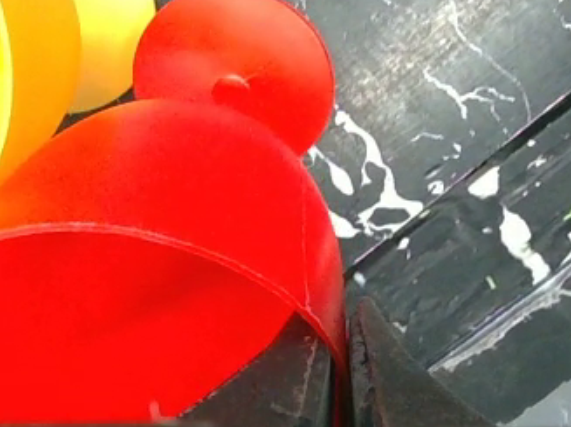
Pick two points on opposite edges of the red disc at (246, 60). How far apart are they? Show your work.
Real span ≈ 7.2 cm
Edges: (149, 27), (334, 91)
Apparent span = sqrt((334 - 149)^2 + (91 - 27)^2) = 196 px
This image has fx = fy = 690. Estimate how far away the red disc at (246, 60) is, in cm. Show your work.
Distance from the camera = focal length * real span / apparent span = 690 * 7.2 / 196 = 25.3 cm
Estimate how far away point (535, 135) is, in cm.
30.3
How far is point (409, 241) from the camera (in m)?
0.32
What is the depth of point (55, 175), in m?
0.11
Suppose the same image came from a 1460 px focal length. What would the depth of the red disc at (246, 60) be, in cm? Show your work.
Distance from the camera = focal length * real span / apparent span = 1460 * 7.2 / 196 = 53.6 cm
